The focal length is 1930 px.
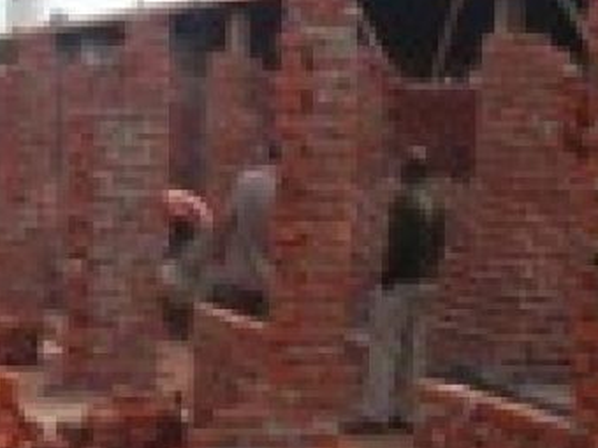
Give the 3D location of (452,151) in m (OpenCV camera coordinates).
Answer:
(1.17, -0.55, 14.98)

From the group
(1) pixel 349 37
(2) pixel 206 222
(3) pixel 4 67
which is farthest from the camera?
(3) pixel 4 67

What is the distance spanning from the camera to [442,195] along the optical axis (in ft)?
42.9

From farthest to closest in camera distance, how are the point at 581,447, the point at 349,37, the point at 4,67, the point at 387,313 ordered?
the point at 4,67 > the point at 387,313 > the point at 349,37 > the point at 581,447

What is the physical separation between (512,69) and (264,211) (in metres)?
1.79

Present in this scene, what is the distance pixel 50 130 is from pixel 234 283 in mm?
3901

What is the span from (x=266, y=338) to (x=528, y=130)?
3.38m

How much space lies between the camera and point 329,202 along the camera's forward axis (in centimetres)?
930

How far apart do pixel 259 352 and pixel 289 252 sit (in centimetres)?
54

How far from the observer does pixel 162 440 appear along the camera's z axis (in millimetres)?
10441

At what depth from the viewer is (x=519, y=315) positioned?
484 inches

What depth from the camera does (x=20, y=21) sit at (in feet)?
172

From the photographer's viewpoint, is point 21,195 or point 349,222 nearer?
point 349,222

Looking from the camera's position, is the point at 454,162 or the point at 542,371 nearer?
the point at 542,371

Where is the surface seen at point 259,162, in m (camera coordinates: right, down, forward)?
(-0.31, -0.49, 15.31)

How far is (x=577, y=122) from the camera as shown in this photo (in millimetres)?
9611

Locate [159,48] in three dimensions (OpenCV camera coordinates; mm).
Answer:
(-877, -1107, 12105)

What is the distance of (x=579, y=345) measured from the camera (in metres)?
6.66

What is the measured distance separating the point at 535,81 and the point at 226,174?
411cm

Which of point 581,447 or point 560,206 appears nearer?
point 581,447

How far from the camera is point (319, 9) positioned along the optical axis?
364 inches

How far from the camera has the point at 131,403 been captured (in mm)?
10639

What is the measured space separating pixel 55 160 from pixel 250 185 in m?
3.74
